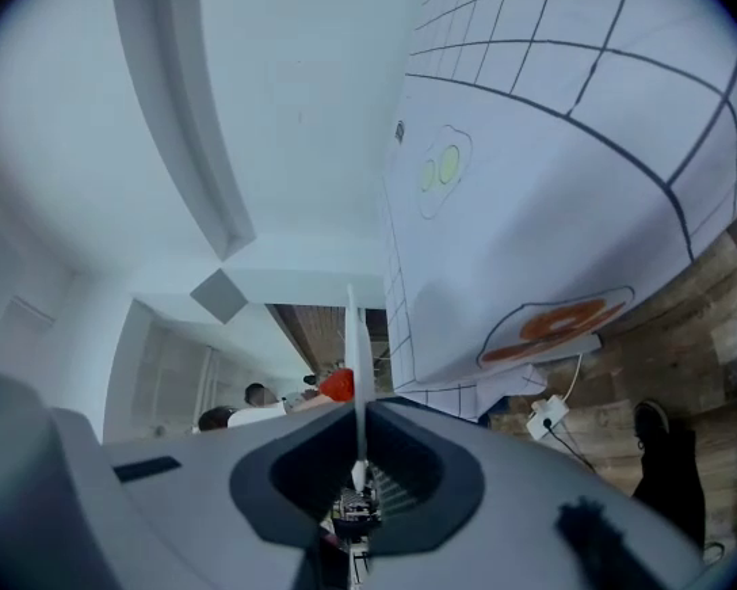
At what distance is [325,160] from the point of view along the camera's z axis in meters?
0.589

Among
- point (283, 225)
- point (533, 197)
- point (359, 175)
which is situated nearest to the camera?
point (533, 197)

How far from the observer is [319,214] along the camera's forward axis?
0.782 metres

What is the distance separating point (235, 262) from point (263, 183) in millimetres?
398

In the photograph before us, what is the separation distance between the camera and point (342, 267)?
908 mm

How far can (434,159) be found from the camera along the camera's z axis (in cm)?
23.3

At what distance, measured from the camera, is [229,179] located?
0.590 m

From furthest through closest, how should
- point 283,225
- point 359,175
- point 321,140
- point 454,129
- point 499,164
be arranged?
point 283,225, point 359,175, point 321,140, point 454,129, point 499,164

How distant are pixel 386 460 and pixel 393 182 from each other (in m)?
0.471

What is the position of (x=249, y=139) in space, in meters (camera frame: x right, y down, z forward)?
(-0.361, -0.482, 0.487)

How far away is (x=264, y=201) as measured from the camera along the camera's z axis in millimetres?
696

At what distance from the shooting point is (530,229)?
11.2 centimetres

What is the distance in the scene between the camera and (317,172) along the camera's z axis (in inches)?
24.57

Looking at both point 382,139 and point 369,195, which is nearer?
point 382,139

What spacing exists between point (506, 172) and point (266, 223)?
2.880 feet

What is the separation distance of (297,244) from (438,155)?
0.797 meters

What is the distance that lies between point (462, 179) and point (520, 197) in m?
0.081

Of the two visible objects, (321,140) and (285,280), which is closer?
(321,140)

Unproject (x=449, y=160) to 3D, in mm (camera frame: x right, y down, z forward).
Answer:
(92, -151, 200)

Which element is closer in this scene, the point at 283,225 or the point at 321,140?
the point at 321,140

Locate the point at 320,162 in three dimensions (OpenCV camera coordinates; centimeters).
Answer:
(-15.4, -43.3, 59.0)

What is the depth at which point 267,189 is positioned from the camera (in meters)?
0.654

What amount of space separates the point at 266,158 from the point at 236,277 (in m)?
0.579
